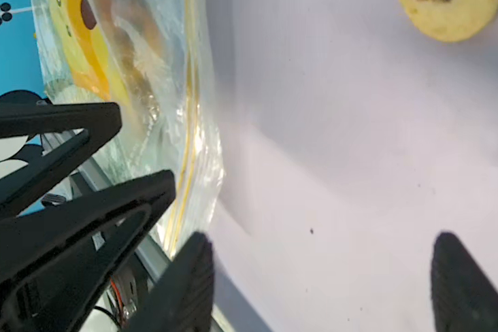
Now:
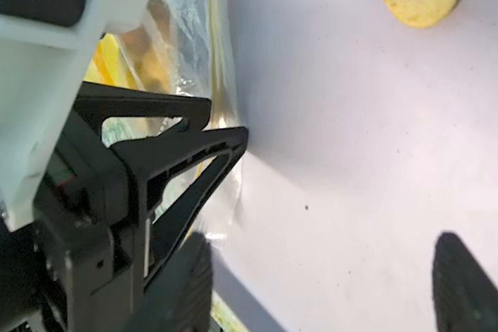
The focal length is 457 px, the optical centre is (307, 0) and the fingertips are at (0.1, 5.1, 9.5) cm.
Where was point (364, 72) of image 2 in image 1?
[378, 88]
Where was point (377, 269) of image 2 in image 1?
[393, 310]
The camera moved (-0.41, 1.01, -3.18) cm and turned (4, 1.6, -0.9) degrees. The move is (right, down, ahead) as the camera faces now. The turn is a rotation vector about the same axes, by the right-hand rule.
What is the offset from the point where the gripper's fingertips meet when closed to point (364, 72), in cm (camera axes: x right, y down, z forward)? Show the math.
In image 1: (378, 88)
Lens distortion: small
Corrected for the turn = (378, 88) rotated by (-4, -1.6, 0.9) degrees = (364, 122)
Shift in y = 122 - 72 = 50 px
Pixels from centre = 122 - 0 = 122 px
Depth = (focal length × move down - pixels from centre × move ahead) / shift = (457 × 1.01 - 122 × (-3.18)) / 50 = (461.57 - (-387.96)) / 50 = 849.53 / 50 = 17.0 cm
Right of the camera ≈ 2.1 cm
Down from the camera ≈ 2.5 cm
From the fingertips = (right, down, depth) - fingertips = (2.1, 2.5, 17.0) - (0.1, 5.1, 9.5) = (2.0, -2.6, 7.5) cm
Between the fingers? no
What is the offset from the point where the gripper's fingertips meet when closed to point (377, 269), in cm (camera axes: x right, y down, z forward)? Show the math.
In image 1: (393, 310)
Lens distortion: small
Corrected for the turn = (393, 310) rotated by (-4, -1.6, 0.9) degrees = (379, 359)
Shift in y = 359 - 269 = 90 px
Pixels from centre = 359 - 0 = 359 px
Depth = (focal length × move down - pixels from centre × move ahead) / shift = (457 × 1.01 - 359 × (-3.18)) / 90 = (461.57 - (-1141.62)) / 90 = 1603.19 / 90 = 17.8 cm
Right of the camera ≈ 2.7 cm
Down from the camera ≈ 9.8 cm
From the fingertips = (right, down, depth) - fingertips = (2.7, 9.8, 17.8) - (0.1, 5.1, 9.5) = (2.6, 4.7, 8.3) cm
Between the fingers? no
